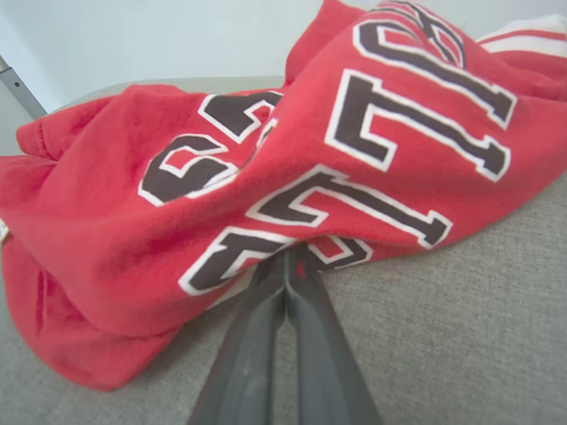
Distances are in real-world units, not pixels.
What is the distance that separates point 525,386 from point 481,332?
0.019 meters

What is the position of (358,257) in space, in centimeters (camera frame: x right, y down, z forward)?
(3.0, 1.8, 11.2)

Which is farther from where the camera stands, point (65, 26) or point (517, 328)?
point (65, 26)

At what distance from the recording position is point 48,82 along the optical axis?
0.863 meters

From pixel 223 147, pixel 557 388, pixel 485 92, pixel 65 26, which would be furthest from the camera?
pixel 65 26

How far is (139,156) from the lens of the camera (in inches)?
5.96

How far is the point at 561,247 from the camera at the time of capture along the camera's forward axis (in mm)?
102

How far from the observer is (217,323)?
0.381ft

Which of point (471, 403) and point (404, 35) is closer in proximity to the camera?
point (471, 403)

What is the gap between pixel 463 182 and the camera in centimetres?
9.8

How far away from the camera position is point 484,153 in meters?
0.096

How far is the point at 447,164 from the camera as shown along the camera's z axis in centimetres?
9.5

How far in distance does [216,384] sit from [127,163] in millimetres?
128

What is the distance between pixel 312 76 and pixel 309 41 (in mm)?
66

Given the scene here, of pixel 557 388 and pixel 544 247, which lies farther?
pixel 544 247

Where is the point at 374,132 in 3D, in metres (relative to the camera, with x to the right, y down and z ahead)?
(0.029, -0.025, 0.092)

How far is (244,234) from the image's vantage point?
9.4cm

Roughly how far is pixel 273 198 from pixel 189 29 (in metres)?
0.603

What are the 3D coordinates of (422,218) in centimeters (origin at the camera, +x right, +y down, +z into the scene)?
(5.1, 0.2, 10.4)

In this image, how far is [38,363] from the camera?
123 millimetres

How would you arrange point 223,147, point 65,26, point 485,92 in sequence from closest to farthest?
point 485,92
point 223,147
point 65,26

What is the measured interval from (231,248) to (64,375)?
0.089 m

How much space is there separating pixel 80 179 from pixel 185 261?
0.320ft
